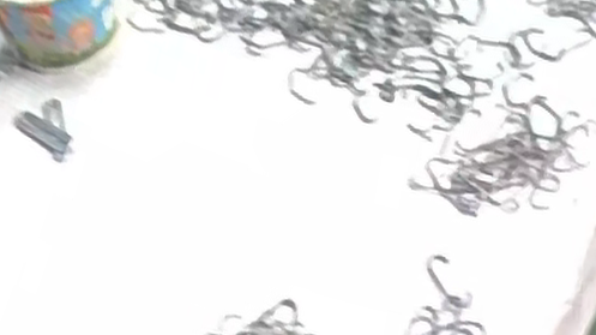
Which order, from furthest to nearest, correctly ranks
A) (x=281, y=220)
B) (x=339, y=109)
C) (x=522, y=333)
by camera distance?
1. (x=339, y=109)
2. (x=281, y=220)
3. (x=522, y=333)

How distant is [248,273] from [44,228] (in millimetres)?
141

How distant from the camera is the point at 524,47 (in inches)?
25.72

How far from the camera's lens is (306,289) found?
53.9 cm

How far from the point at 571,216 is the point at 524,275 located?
0.06 metres

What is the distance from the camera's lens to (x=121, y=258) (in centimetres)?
57.1

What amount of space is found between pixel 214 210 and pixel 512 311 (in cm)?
19.4

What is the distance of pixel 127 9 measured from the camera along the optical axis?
0.72m

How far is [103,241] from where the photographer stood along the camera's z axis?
0.58 m

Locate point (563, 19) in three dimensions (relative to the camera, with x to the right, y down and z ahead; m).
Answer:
(0.194, -0.108, 0.672)

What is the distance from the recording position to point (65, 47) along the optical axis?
66.2 cm

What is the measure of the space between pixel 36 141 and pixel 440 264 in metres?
0.29

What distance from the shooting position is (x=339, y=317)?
0.53 metres

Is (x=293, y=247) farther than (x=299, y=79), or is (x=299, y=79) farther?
(x=299, y=79)

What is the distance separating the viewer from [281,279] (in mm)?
544

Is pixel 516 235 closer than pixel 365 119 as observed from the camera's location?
Yes

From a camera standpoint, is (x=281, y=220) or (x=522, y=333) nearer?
(x=522, y=333)

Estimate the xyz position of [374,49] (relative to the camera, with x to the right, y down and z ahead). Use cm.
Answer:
(5.5, -8.4, 66.3)

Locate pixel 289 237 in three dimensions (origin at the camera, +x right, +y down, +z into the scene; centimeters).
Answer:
(-0.5, 4.2, 56.5)

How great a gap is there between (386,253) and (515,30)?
21.8cm

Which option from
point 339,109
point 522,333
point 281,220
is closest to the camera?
point 522,333

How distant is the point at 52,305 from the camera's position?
0.56 metres

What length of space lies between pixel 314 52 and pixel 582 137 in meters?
0.20
